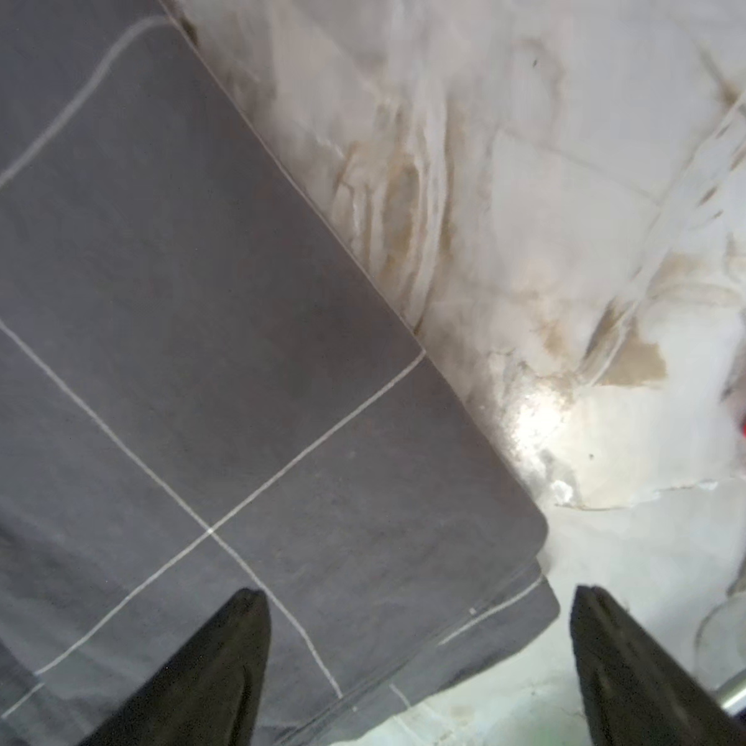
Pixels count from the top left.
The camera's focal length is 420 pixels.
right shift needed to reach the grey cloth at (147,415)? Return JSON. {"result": false}
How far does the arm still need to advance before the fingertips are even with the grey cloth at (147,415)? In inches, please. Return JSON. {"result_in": 1.6}
